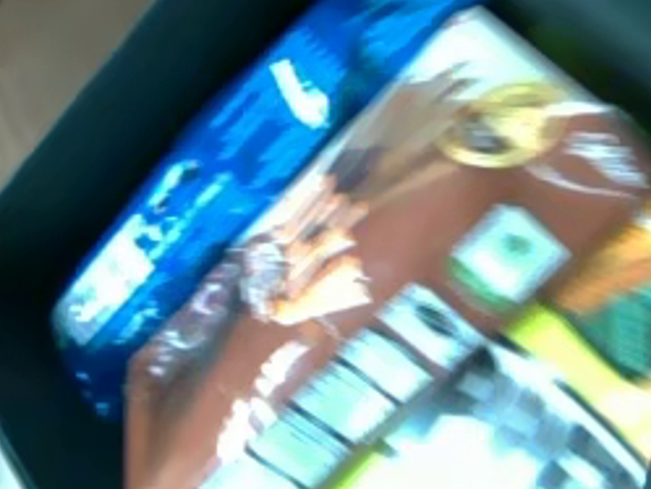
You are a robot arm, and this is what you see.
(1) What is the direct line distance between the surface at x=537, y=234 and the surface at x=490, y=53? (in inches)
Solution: 1.7 in.
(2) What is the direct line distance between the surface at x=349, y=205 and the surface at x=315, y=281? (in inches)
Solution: 0.8 in.
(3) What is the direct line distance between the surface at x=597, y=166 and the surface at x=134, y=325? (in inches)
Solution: 5.8 in.
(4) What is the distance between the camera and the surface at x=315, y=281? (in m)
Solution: 0.202 m.
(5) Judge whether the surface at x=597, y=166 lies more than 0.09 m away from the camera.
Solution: Yes.
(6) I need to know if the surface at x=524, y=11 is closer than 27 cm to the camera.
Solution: Yes.
